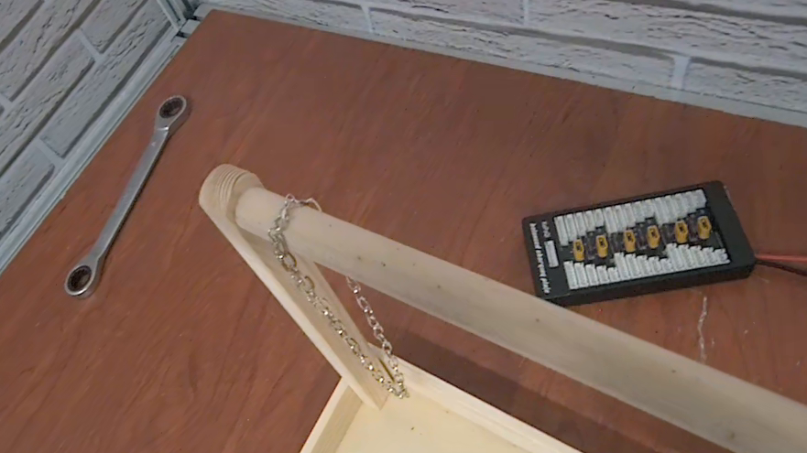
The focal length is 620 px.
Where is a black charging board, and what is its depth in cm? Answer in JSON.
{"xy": [663, 240], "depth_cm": 43.6}
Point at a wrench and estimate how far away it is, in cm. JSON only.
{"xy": [82, 278], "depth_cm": 58.1}
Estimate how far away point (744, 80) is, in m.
0.482
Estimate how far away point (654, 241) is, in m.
0.435
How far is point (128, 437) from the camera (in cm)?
48.4
